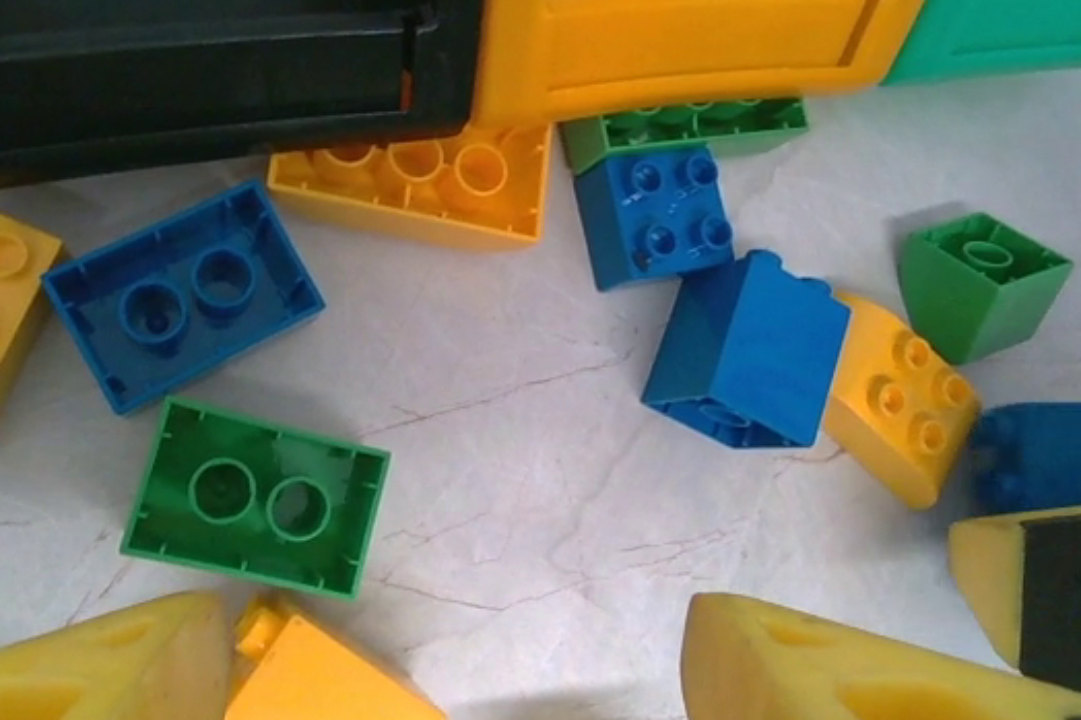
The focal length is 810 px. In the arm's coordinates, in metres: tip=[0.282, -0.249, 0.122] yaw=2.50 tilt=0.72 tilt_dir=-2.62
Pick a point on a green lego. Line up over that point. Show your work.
Green lego: pixel (252, 500)
Going straight down, the gripper lands at: (327, 577)
Offset right in the image ≈ -0.016 m
Offset up in the image ≈ 0.016 m
Image right, in the arm's axes = (cos(yaw), sin(yaw)) = (cos(2.50), sin(2.50)) = (-0.801, 0.598)
Image up, in the arm's axes = (-sin(yaw), cos(yaw)) = (-0.598, -0.801)
Move = offset right × image right + offset up × image up = -0.016 × (-0.801, 0.598) + 0.016 × (-0.598, -0.801) = (0.003, -0.022) m
New position = tip + move = (0.282, -0.249) + (0.003, -0.022) = (0.285, -0.271) m
Distance to move = √(0.003² + (-0.022)²) = 0.022 m
Already lined up (within 0.02 m)? 0.022 ≥ 0.02, so no
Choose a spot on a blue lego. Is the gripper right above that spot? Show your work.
Blue lego: pixel (170, 300)
Going straight down, the gripper lands at: (327, 577)
Offset right in the image ≈ -0.034 m
Offset up in the image ≈ 0.057 m
Image right, in the arm's axes = (cos(yaw), sin(yaw)) = (cos(2.50), sin(2.50)) = (-0.801, 0.598)
Image up, in the arm's axes = (-sin(yaw), cos(yaw)) = (-0.598, -0.801)
Move = offset right × image right + offset up × image up = -0.034 × (-0.801, 0.598) + 0.057 × (-0.598, -0.801) = (-0.007, -0.066) m
New position = tip + move = (0.282, -0.249) + (-0.007, -0.066) = (0.275, -0.315) m
Distance to move = √((-0.007)² + (-0.066)²) = 0.066 m
Lined up (within 0.02 m)? 0.066 ≥ 0.02, so no
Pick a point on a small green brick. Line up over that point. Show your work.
Small green brick: pixel (983, 287)
Going straight down, the gripper lands at: (327, 577)
Offset right in the image ≈ 0.180 m
Offset up in the image ≈ 0.072 m
Image right, in the arm's axes = (cos(yaw), sin(yaw)) = (cos(2.50), sin(2.50)) = (-0.801, 0.598)
Image up, in the arm's axes = (-sin(yaw), cos(yaw)) = (-0.598, -0.801)
Move = offset right × image right + offset up × image up = 0.180 × (-0.801, 0.598) + 0.072 × (-0.598, -0.801) = (-0.187, 0.050) m
New position = tip + move = (0.282, -0.249) + (-0.187, 0.050) = (0.095, -0.199) m
Distance to move = √((-0.187)² + 0.050²) = 0.194 m
Already lined up (within 0.02 m)? 0.194 ≥ 0.02, so no
